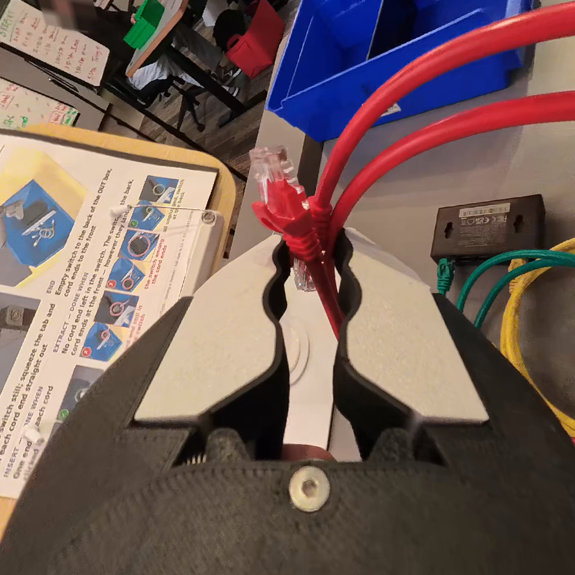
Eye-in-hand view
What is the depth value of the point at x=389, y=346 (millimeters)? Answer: Approximately 76 mm
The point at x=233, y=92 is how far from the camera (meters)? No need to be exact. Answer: Approximately 2.64 m
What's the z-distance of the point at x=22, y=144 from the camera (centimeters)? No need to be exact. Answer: Approximately 32 cm
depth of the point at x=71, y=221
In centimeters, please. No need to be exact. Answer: Approximately 30 cm
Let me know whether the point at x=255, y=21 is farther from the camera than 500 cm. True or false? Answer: False
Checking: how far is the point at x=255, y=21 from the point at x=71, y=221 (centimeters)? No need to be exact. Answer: Approximately 263 cm
